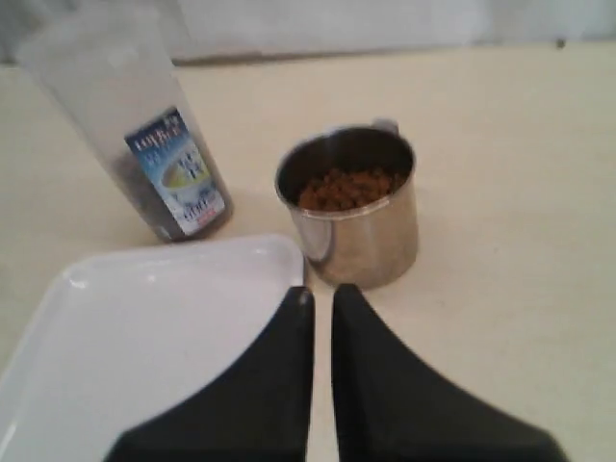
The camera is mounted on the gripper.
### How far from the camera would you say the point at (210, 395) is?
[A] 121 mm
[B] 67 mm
[B]

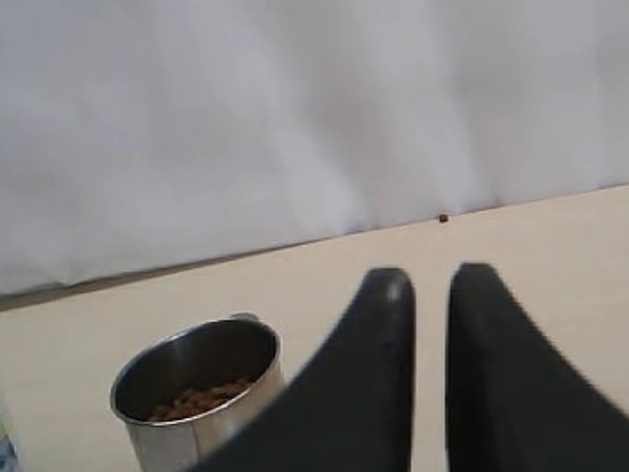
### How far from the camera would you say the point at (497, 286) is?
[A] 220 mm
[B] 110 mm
[B]

